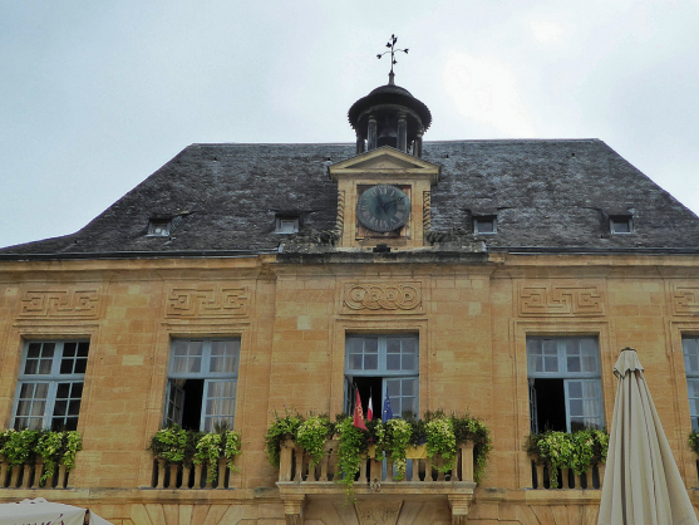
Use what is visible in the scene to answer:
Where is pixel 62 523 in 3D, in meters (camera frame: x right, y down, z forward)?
(-2.44, 2.21, 7.78)

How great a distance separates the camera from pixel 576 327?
47.5 feet

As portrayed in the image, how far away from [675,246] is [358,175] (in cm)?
552

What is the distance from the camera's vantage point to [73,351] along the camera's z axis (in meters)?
15.2

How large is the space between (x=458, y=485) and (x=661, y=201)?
7.32 m

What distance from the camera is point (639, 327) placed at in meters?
14.3

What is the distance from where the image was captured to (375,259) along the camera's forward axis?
14.8 metres

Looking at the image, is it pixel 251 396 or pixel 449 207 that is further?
pixel 449 207

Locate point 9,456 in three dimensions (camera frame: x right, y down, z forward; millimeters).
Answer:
(-5181, 2956, 14015)

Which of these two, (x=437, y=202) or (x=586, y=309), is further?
(x=437, y=202)

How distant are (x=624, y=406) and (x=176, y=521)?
25.4 ft

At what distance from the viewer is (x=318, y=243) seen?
49.7ft

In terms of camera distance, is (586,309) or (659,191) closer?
(586,309)

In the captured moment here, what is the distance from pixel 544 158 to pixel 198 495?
33.2 ft

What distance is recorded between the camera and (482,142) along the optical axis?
20218mm

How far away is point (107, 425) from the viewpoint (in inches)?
563

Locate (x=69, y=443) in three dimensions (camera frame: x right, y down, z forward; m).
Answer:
(-4.29, 2.78, 14.08)

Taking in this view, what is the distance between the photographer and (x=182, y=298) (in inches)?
596

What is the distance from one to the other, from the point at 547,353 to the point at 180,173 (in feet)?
28.9

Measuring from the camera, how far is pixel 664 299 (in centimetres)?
1452

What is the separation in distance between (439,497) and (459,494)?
1.28ft
